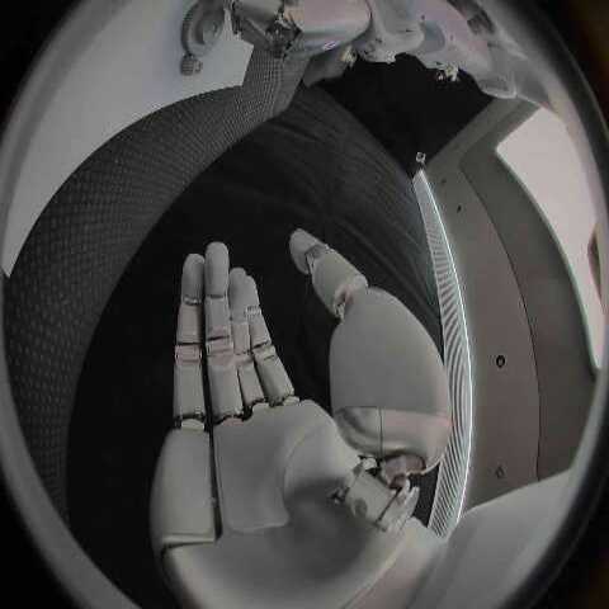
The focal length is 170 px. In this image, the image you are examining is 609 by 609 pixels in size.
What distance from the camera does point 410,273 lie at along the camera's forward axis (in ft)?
4.024

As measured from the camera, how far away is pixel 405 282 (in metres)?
1.145

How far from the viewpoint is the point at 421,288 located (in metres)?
1.306
